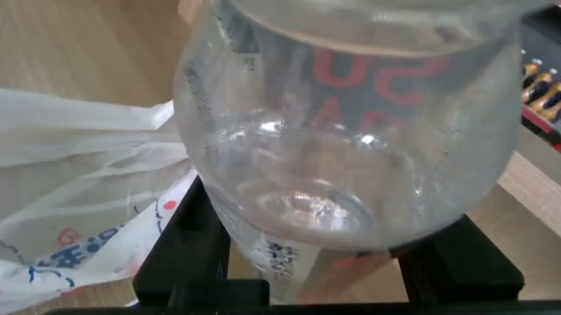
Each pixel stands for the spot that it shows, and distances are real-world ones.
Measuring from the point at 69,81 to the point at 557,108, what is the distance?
2.399 ft

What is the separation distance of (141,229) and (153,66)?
1.325ft

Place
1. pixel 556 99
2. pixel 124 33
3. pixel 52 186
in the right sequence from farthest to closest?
pixel 124 33 > pixel 556 99 > pixel 52 186

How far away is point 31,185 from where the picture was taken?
27.7 cm

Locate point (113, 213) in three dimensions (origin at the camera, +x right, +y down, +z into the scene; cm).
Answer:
(-17.7, 6.2, 30.4)

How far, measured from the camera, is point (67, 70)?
0.427m

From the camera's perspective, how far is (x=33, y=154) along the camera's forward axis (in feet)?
0.972

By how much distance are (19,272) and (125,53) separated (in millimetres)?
460

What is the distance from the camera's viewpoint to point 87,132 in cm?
34.0

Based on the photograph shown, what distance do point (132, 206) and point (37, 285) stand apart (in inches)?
5.86

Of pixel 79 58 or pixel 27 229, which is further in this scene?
pixel 79 58

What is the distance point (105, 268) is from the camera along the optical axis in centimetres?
21.5

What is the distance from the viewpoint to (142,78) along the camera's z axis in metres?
0.503

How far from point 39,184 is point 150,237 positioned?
0.474 ft

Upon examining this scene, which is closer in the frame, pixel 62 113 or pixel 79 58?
pixel 62 113

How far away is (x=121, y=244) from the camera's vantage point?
0.239 metres

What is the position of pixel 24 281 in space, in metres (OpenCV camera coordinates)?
(-0.156, 0.077, 0.173)

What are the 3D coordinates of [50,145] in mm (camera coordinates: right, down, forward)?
(-250, -12, 309)

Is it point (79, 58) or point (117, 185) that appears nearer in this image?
point (117, 185)

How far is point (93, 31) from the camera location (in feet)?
1.720

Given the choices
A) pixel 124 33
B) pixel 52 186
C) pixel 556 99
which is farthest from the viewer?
pixel 124 33

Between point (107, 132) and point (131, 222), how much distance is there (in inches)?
6.33

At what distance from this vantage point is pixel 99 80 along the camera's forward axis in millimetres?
446
